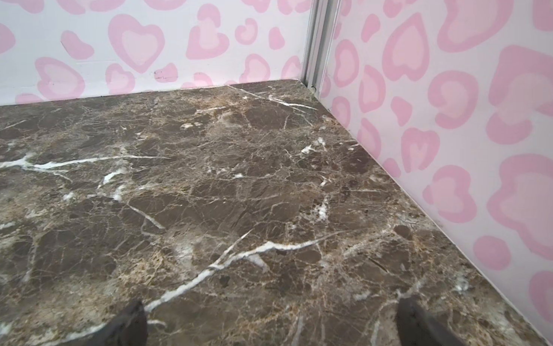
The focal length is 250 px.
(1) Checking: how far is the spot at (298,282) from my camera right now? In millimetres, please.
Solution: Roughly 200 mm.
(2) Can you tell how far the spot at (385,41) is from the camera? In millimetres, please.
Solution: Roughly 349 mm.
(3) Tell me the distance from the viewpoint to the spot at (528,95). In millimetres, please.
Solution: Roughly 227 mm.
